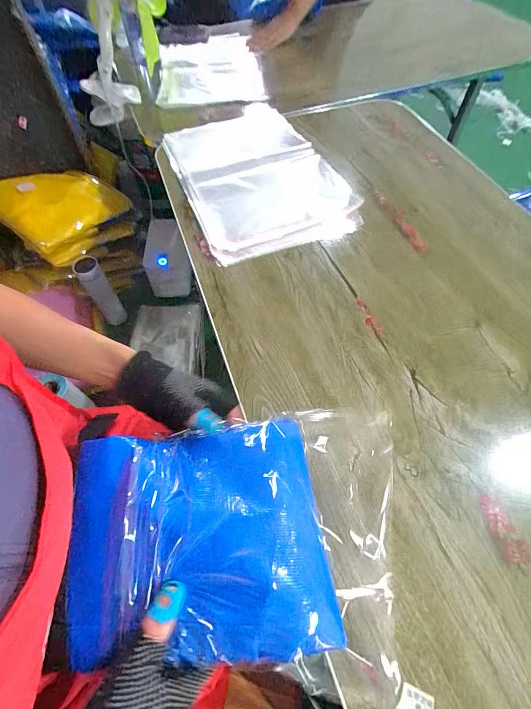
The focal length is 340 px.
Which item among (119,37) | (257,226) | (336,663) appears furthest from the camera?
(119,37)

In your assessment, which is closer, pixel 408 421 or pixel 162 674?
pixel 162 674

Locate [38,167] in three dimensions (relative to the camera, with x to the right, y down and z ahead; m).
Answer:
(-0.602, -0.495, 0.882)

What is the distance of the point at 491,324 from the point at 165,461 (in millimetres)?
482

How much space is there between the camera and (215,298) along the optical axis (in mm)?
508

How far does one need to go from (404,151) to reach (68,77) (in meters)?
0.94

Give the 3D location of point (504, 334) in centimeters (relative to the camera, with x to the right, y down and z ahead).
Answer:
(33.8, -2.8, 49.2)

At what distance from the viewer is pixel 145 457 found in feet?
1.02

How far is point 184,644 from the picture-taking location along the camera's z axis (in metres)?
0.25

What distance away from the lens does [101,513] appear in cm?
28.9

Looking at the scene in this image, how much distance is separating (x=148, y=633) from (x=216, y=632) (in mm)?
51

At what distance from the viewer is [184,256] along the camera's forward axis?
1.00m

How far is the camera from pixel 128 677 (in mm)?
230

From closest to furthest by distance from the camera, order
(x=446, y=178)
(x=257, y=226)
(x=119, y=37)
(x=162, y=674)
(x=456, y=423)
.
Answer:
(x=162, y=674) → (x=456, y=423) → (x=257, y=226) → (x=446, y=178) → (x=119, y=37)

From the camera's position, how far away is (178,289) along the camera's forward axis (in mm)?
1052

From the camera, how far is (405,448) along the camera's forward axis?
0.40 metres

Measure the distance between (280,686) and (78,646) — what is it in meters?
0.23

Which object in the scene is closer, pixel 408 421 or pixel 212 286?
pixel 408 421

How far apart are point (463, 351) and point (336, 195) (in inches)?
14.03

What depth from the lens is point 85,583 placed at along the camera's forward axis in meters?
0.28

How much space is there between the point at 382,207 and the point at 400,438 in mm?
435

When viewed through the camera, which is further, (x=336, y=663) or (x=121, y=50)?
(x=121, y=50)

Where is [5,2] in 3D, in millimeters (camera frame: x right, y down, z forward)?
(-498, -673, 638)
